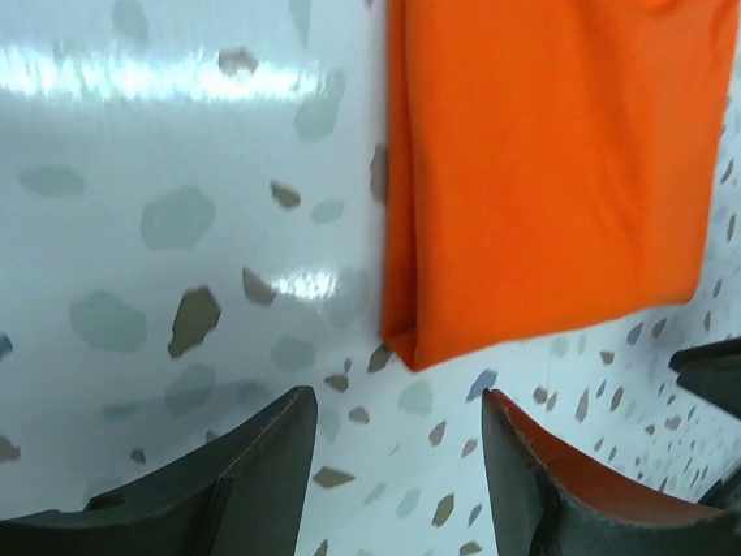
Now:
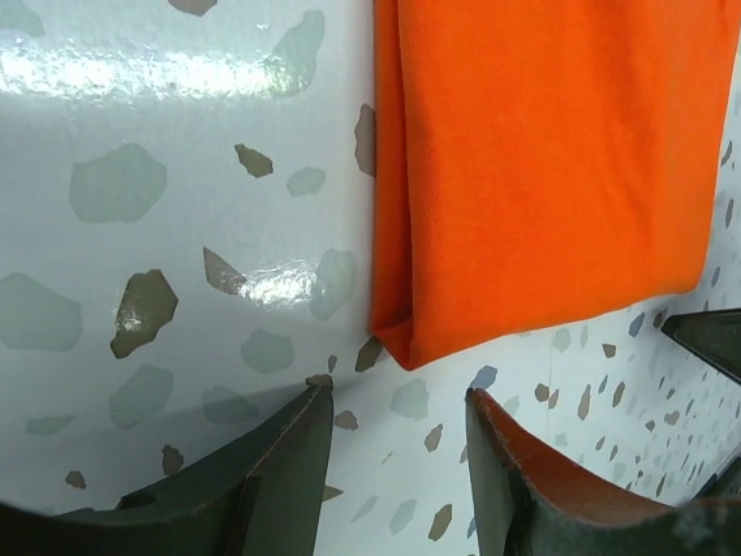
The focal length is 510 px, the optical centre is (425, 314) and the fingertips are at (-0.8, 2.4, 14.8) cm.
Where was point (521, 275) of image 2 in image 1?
[514, 292]
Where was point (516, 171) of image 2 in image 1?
[511, 199]
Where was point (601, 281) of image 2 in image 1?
[595, 294]
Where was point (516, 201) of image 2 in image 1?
[512, 225]
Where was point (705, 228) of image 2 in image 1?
[700, 244]
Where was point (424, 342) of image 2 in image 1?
[428, 347]
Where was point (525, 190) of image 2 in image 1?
[520, 216]
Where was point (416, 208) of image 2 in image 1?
[419, 235]
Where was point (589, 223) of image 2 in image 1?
[580, 244]
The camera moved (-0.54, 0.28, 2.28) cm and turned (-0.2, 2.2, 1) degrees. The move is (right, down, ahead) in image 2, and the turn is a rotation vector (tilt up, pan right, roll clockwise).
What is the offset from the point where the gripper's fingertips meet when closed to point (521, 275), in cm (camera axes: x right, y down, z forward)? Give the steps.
Same point in image 1: (514, 292)
Lens distortion: small
Without the rotation = (514, 292) rotated by (0.2, -2.2, -1) degrees = (494, 289)
Disparity in x = 494 − 521 = -27 px
Pixels from centre = 494 − 425 = 69 px
Depth = (focal length × move right − pixels from centre × move ahead) ÷ disparity = (510 × (-0.54) − 69 × 2.28) ÷ (-27) = (-275.4 − 157.32) ÷ (-27) = -432.72 ÷ (-27) = 16.0 cm
Right of the camera = (x − centre x) × depth ÷ focal length = (521 − 425) × 16.0 ÷ 510 = 3.0 cm
Down from the camera = (y − centre y) × depth ÷ focal length = (275 − 314) × 16.0 ÷ 510 = -1.2 cm
From the fingertips = (right, down, depth) − fingertips = (3.0, -1.2, 16.0) − (-0.8, 2.4, 14.8) = (3.8, -3.6, 1.2) cm
Is that point where the fingertips would close? no
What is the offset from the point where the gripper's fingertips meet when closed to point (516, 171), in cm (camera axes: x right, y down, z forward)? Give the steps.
Same point in image 1: (511, 199)
Lens distortion: small
Without the rotation = (511, 199) rotated by (0.2, -2.2, -1) degrees = (489, 196)
Disparity in x = 489 − 516 = -27 px
Pixels from centre = 489 − 425 = 64 px
Depth = (focal length × move right − pixels from centre × move ahead) ÷ disparity = (510 × (-0.54) − 64 × 2.28) ÷ (-27) = (-275.4 − 145.92) ÷ (-27) = -421.32 ÷ (-27) = 15.6 cm
Right of the camera = (x − centre x) × depth ÷ focal length = (516 − 425) × 15.6 ÷ 510 = 2.8 cm
Down from the camera = (y − centre y) × depth ÷ focal length = (171 − 314) × 15.6 ÷ 510 = -4.4 cm
From the fingertips = (right, down, depth) − fingertips = (2.8, -4.4, 15.6) − (-0.8, 2.4, 14.8) = (3.6, -6.8, 0.8) cm
Is that point where the fingertips would close? no
